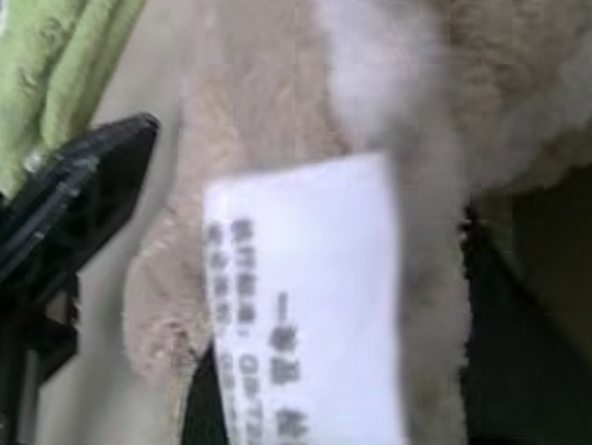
The actual distance between the white care label at x=313, y=362 and the spot at pixel x=84, y=152 is close to 0.190 m.
Between the white care label at x=313, y=362 and the spot at pixel x=84, y=152, the object deeper in the scene is the spot at pixel x=84, y=152.
distance from the spot at pixel x=503, y=98 to the spot at pixel x=0, y=76 is roughly 0.444 m
Measured from the camera, the spot at pixel x=459, y=78 is 0.061 m away.
From where the picture was taken, the spot at pixel x=544, y=65 is about 0.065 m away.
Depth comparison of the spot at pixel x=0, y=76 and the spot at pixel x=286, y=140: the farther is the spot at pixel x=0, y=76.
The camera depth at the spot at pixel x=503, y=98 is 0.065 m.
The depth of the spot at pixel x=470, y=354 is 0.064 m.
